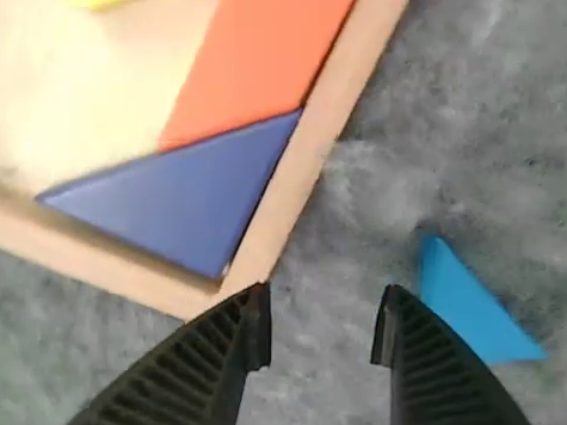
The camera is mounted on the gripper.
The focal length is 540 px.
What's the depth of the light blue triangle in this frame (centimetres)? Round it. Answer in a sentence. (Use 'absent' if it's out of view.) It's about 14 cm away.
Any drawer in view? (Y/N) N
